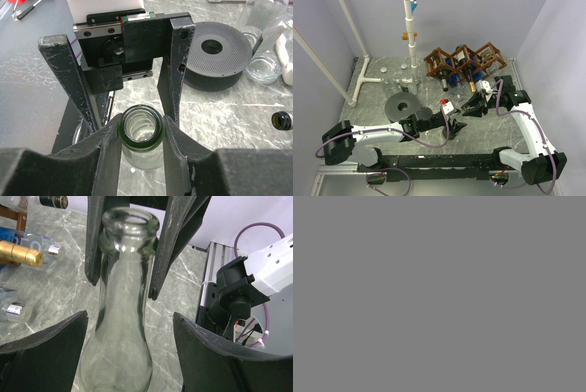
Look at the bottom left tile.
> Side of the gold foil cap at <20, 253> with respect to the end effector: left or right? Use a full sentence.
To reach the gold foil cap at <20, 253>, the hand has to go left.
> If the hand keeps moving straight where it points, how far until the fingertips are level with the gold foil cap at <20, 253>, in mm? Use a full sentence.
In the pointing direction, the distance still to close between the jaws and the gold foil cap at <20, 253> is 148 millimetres.
